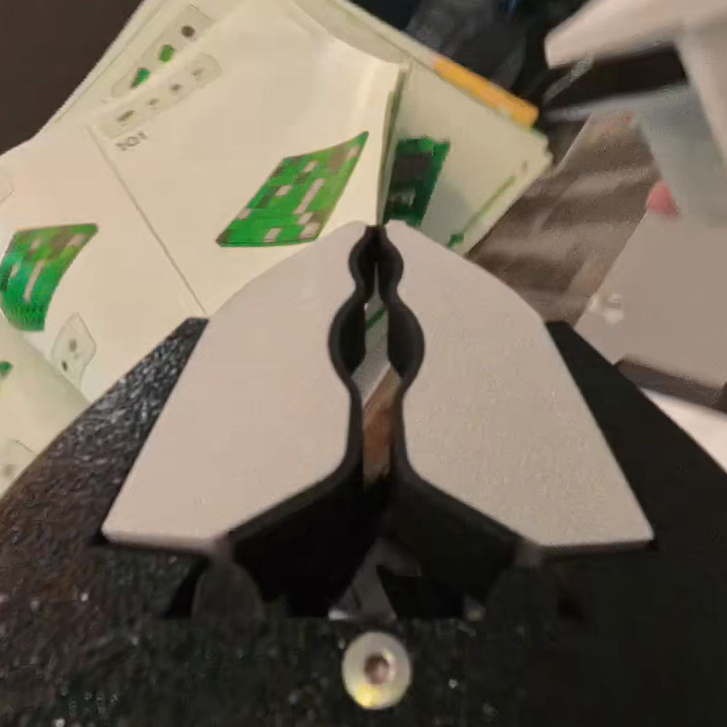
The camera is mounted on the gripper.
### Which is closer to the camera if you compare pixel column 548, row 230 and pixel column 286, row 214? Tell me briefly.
pixel column 286, row 214

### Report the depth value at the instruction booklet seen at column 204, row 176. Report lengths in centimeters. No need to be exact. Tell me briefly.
21 centimeters.

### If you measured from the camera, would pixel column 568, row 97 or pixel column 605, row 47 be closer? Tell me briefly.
Pixel column 605, row 47 is nearer.

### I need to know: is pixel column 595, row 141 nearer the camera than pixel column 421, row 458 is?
No

